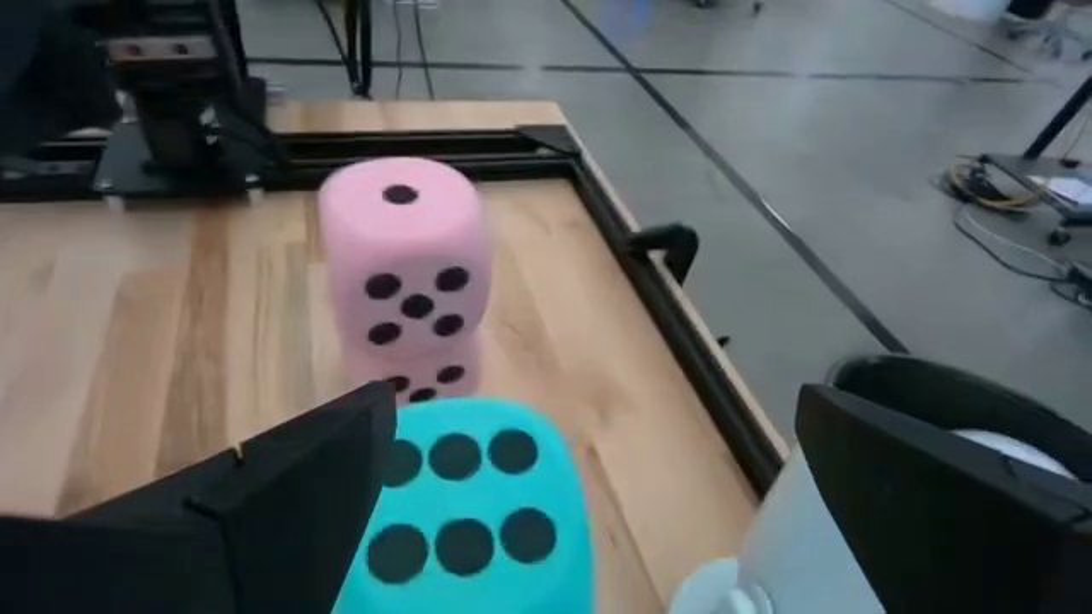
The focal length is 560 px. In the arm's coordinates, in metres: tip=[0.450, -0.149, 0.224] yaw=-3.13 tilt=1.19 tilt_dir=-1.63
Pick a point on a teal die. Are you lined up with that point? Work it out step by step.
Teal die: at (475, 546)
Where the gripper would land, going straight down: (542, 566)
Error right in the image ~ -0.020 m
Error up in the image ~ 0.004 m
Image right, in the arm's axes = (cos(yaw), sin(yaw)) = (cos(-3.13), sin(-3.13)) = (-1.000, -0.012)
Image up, in the arm's axes = (-sin(yaw), cos(yaw)) = (0.012, -1.000)
Move = error right * image right + error up * image up = -0.020 * (-1.000, -0.012) + 0.004 * (0.012, -1.000) = (0.020, -0.004) m
Target = tip + move = (0.450, -0.149) + (0.020, -0.004) = (0.470, -0.153) m
Distance to move = sqrt(0.020**2 + (-0.004)**2) = 0.02040 m
Lined up (within 0.02 m)? 0.02040 >= 0.02, so no
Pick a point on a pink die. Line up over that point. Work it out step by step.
Pink die: at (400, 203)
Where the gripper would land, going straight down: (542, 566)
Error right in the image ~ -0.072 m
Error up in the image ~ 0.165 m
Image right, in the arm's axes = (cos(yaw), sin(yaw)) = (cos(-3.13), sin(-3.13)) = (-1.000, -0.012)
Image up, in the arm's axes = (-sin(yaw), cos(yaw)) = (0.012, -1.000)
Move = error right * image right + error up * image up = -0.072 * (-1.000, -0.012) + 0.165 * (0.012, -1.000) = (0.074, -0.164) m
Target = tip + move = (0.450, -0.149) + (0.074, -0.164) = (0.524, -0.313) m
Distance to move = sqrt(0.074**2 + (-0.164)**2) = 0.180 m
Lined up to begin with (within 0.02 m)? 0.180 >= 0.02, so no
